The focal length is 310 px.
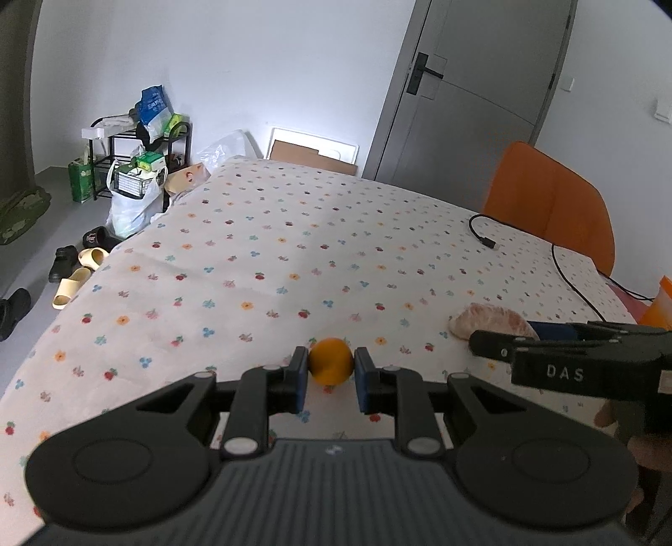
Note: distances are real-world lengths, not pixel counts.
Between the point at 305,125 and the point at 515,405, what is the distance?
167.6 centimetres

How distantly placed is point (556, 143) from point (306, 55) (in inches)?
54.20

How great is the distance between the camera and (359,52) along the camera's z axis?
1.250 metres

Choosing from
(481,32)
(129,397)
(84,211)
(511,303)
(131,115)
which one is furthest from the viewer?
(84,211)

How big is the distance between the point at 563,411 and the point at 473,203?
1713mm

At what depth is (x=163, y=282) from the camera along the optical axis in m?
0.193

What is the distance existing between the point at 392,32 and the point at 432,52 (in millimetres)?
224

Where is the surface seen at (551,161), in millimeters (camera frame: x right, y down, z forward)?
(575, -316, 633)

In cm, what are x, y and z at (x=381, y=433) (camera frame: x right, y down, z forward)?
(2.5, 8.0, 14.9)

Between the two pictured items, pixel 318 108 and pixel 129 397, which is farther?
pixel 318 108

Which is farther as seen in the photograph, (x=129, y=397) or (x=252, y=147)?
(x=252, y=147)

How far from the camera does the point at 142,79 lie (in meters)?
1.290

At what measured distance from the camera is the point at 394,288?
253 millimetres

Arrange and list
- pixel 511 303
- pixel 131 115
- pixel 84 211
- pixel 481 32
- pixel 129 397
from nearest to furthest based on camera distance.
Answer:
pixel 129 397 → pixel 511 303 → pixel 481 32 → pixel 131 115 → pixel 84 211

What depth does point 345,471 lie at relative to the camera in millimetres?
52

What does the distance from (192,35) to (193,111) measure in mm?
461

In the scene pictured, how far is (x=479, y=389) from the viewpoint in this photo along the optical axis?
0.086m

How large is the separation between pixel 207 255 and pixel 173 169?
157.5 cm

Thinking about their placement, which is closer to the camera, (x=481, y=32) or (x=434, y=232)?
(x=434, y=232)

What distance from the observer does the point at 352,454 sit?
0.186 feet

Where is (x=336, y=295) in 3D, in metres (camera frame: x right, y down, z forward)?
(0.002, 0.010, 0.230)

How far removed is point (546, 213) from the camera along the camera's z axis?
660 millimetres

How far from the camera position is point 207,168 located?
4.690 feet
